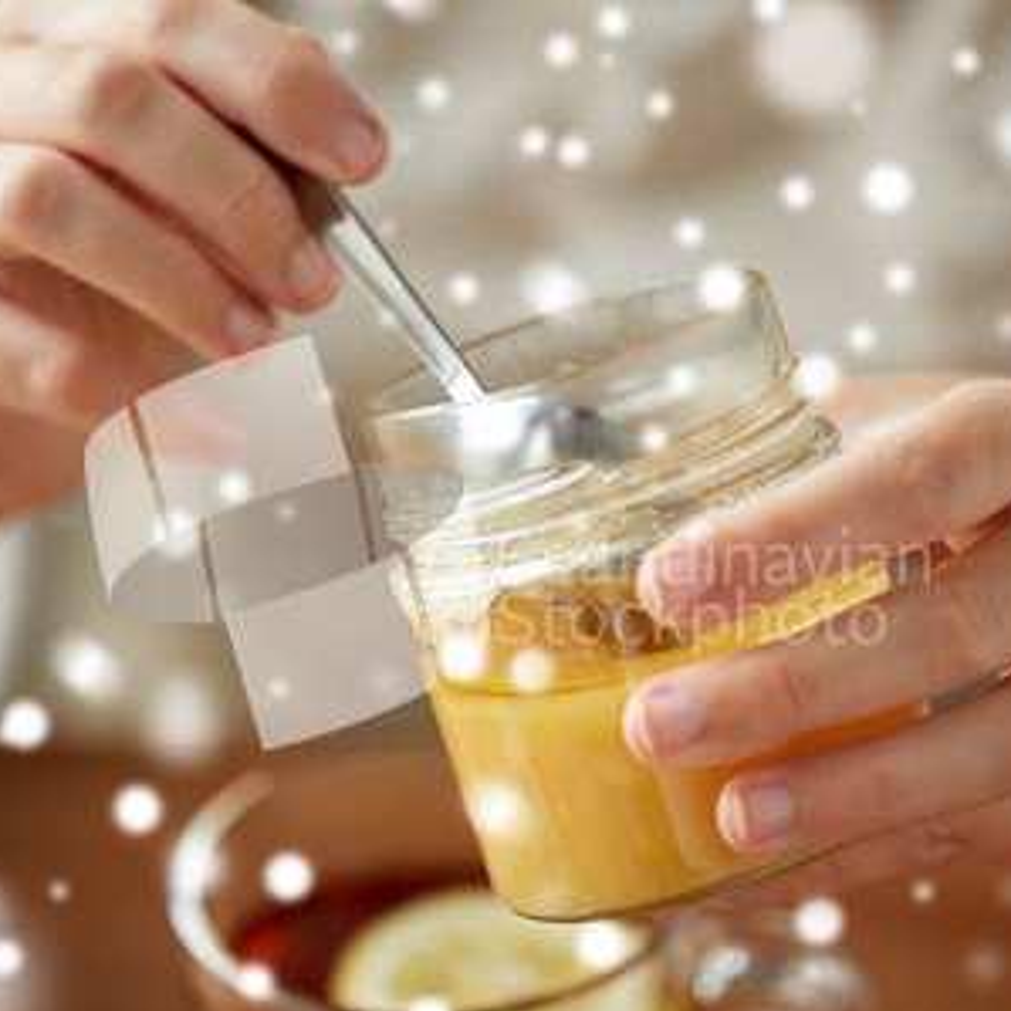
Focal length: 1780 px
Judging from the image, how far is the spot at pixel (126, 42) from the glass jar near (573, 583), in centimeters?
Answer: The distance is about 11.8 centimeters.
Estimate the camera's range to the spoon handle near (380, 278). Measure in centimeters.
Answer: Looks like 27.7 centimeters.
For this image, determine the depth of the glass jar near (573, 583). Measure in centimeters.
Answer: Approximately 25.2 centimeters.
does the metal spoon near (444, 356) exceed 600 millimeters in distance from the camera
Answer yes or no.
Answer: no
